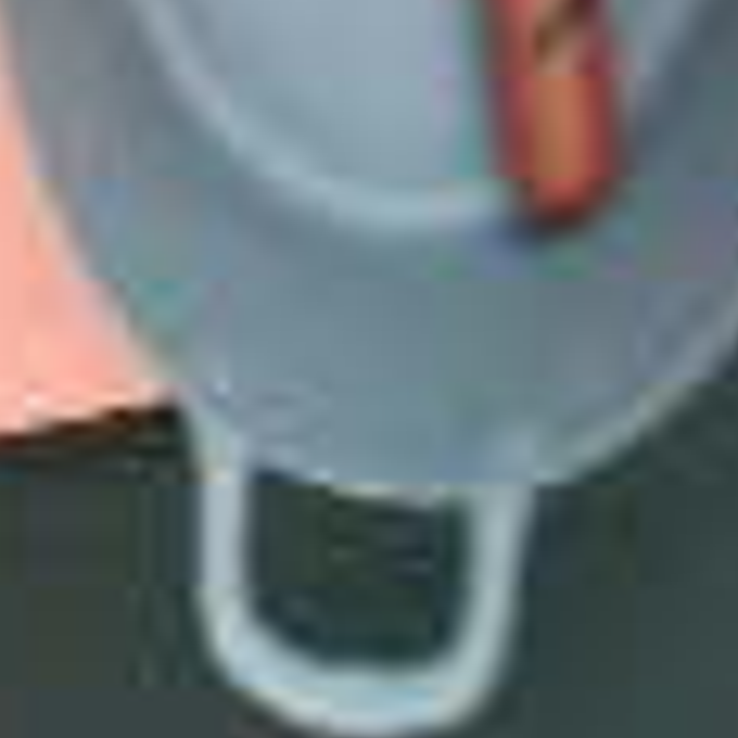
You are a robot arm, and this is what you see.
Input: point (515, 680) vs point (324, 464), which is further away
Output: Point (515, 680).
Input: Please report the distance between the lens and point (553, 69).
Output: 275mm.
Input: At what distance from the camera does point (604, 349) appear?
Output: 263mm.
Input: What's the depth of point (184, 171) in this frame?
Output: 285mm.
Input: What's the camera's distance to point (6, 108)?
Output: 308mm.
